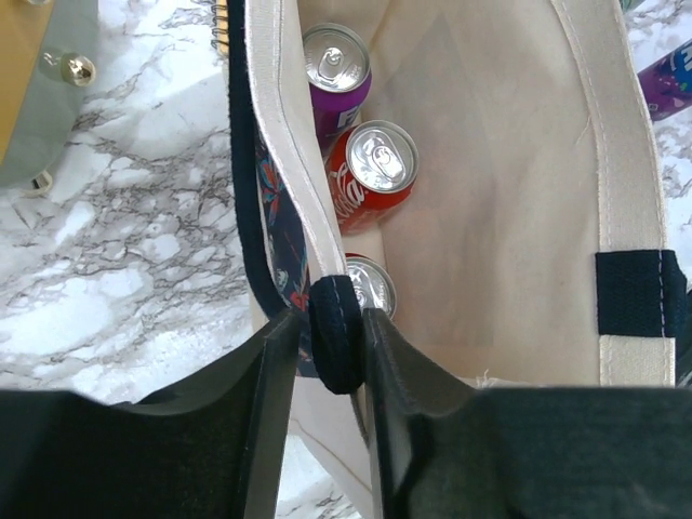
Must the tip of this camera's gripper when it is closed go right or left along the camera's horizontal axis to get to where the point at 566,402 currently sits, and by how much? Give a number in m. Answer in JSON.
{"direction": "right", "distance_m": 0.024}

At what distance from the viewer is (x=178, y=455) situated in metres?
0.050

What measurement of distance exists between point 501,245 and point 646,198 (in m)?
0.101

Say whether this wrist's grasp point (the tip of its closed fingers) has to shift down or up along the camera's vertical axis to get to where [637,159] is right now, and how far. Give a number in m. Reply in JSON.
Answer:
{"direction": "up", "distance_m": 0.066}

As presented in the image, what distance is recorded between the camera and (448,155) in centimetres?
31.8

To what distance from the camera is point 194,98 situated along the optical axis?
1.267ft

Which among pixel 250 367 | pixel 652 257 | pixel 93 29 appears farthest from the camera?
pixel 93 29

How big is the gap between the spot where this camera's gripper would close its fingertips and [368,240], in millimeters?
256

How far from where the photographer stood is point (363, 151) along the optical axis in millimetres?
295

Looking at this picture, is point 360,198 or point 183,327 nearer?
point 360,198

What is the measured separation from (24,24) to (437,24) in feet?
0.847

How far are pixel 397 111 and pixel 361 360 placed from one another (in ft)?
0.945

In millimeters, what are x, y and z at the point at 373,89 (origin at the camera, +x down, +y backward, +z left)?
(-164, -395, -22)

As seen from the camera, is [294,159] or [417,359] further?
[294,159]

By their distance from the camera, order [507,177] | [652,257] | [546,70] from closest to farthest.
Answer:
[652,257] → [546,70] → [507,177]

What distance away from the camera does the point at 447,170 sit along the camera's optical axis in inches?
12.69

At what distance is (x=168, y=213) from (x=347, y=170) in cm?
17.4

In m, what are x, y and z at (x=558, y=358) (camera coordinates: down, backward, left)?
(0.051, -0.233, -0.115)

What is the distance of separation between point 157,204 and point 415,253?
0.227 meters

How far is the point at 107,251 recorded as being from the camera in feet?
1.143

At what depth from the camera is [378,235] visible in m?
0.404

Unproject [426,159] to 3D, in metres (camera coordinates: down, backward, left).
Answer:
(-0.085, -0.342, -0.062)

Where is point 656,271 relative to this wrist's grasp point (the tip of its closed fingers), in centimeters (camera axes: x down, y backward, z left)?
(-1.6, -3.2, -14.0)

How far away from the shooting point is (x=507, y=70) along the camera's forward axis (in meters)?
0.250

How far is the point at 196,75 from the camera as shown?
0.390 meters

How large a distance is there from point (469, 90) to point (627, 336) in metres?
0.181

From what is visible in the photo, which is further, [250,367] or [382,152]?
[382,152]
